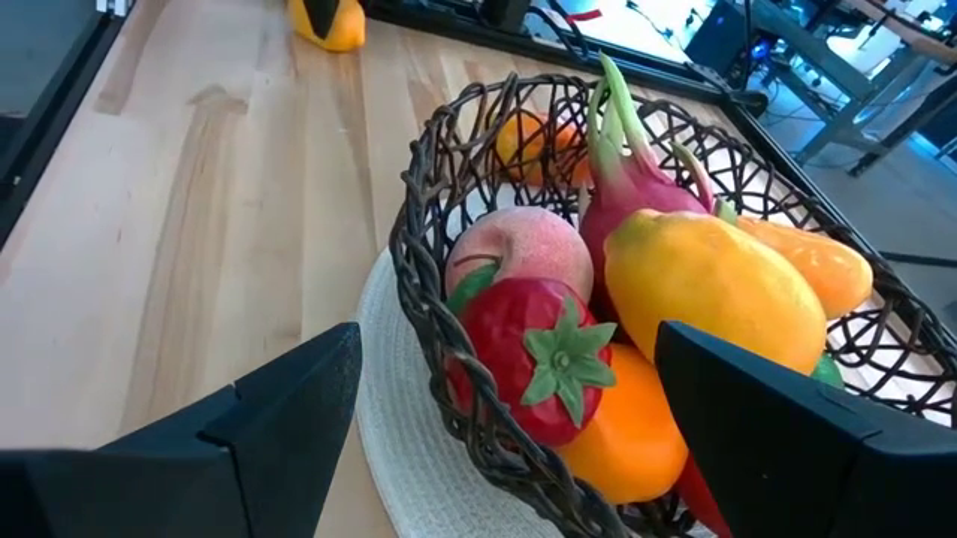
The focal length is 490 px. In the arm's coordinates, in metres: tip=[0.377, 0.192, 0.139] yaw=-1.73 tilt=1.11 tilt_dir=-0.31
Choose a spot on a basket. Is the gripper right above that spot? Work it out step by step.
Basket: pixel (506, 455)
Going straight down, the gripper lands at: (404, 525)
Offset right in the picture ≈ 0.021 m
Offset up in the picture ≈ 0.004 m
Picture right, in the arm's axes = (cos(yaw), sin(yaw)) = (cos(-1.73), sin(-1.73)) = (-0.159, -0.987)
Picture up, in the arm's axes = (-sin(yaw), cos(yaw)) = (0.987, -0.159)
Move = offset right × picture right + offset up × picture up = 0.021 × (-0.159, -0.987) + 0.004 × (0.987, -0.159) = (0.001, -0.021) m
New position = tip + move = (0.377, 0.192) + (0.001, -0.021) = (0.378, 0.171) m
Length of the move = √(0.001² + (-0.021)²) = 0.021 m
Lined up (within 0.02 m)? 0.021 ≥ 0.02, so no
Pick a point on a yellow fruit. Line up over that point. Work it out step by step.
Yellow fruit: pixel (693, 274)
Going straight down, the gripper lands at: (404, 525)
Offset right in the picture ≈ 0.096 m
Offset up in the picture ≈ 0.077 m
Picture right, in the arm's axes = (cos(yaw), sin(yaw)) = (cos(-1.73), sin(-1.73)) = (-0.159, -0.987)
Picture up, in the arm's axes = (-sin(yaw), cos(yaw)) = (0.987, -0.159)
Move = offset right × picture right + offset up × picture up = 0.096 × (-0.159, -0.987) + 0.077 × (0.987, -0.159) = (0.061, -0.107) m
New position = tip + move = (0.377, 0.192) + (0.061, -0.107) = (0.438, 0.085) m
Length of the move = √(0.061² + (-0.107)²) = 0.123 m
Lined up to begin with (within 0.02 m)? 0.123 ≥ 0.02, so no
